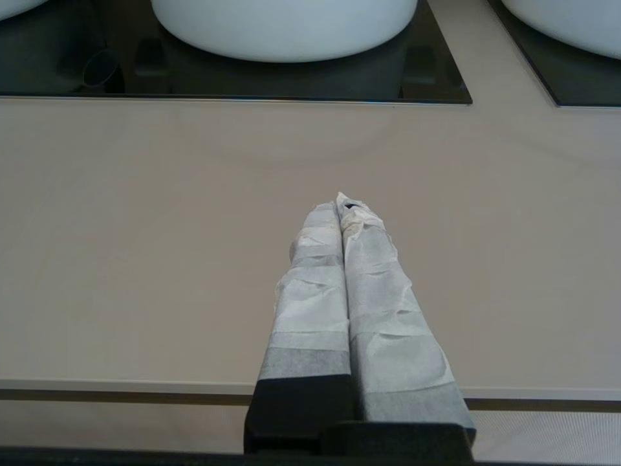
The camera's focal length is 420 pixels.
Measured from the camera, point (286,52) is 42 cm away.
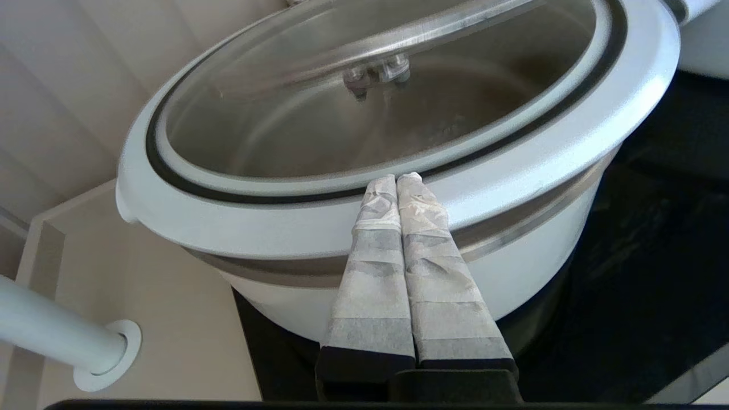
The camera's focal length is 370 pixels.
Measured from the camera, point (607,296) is 25 cm away.
